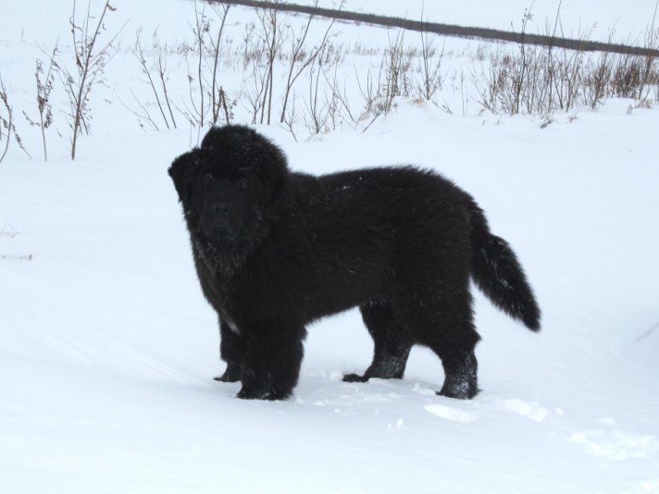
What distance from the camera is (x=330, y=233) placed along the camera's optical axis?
440cm

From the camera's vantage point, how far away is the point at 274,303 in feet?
13.9

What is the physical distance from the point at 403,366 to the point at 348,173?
50.8 inches

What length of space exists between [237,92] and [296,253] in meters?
11.8

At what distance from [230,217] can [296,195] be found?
0.51 m

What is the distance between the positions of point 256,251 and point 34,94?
591 inches

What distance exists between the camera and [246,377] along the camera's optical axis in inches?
167

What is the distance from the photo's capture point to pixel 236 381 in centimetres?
462

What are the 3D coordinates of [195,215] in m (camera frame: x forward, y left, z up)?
(4.31, 0.74, 0.18)

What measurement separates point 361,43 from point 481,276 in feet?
76.9

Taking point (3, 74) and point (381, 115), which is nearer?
point (381, 115)

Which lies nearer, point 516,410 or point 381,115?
point 516,410

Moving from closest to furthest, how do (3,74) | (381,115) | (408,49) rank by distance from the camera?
(381,115) → (3,74) → (408,49)

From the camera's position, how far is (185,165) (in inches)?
168

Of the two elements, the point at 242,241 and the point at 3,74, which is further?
the point at 3,74

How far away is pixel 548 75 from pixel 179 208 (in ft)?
24.5

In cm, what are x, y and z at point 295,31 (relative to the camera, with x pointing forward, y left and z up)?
(2856, 124, 793)

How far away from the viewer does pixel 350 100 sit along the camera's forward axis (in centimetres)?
1649

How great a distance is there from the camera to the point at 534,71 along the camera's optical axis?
1262 cm

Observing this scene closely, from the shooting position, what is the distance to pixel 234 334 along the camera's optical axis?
14.5 ft

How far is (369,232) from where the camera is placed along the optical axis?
4469 millimetres

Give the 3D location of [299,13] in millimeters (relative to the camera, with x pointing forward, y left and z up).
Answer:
(32908, 1277, 9923)

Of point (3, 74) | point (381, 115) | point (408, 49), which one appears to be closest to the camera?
point (381, 115)
